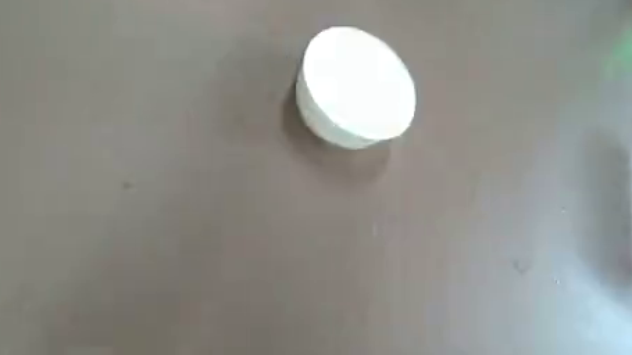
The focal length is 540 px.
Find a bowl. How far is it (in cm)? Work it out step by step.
Location: (357, 88)
Edges: (355, 28), (355, 149)
Apparent size = 149 - 28 = 121 px
Actual size ≈ 11.9 cm
Distance = focal length × actual size / apparent size = 540 × 11.9 / 121 = 53.1 cm
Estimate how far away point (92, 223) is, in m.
0.400
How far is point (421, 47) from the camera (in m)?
0.628
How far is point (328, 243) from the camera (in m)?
0.479
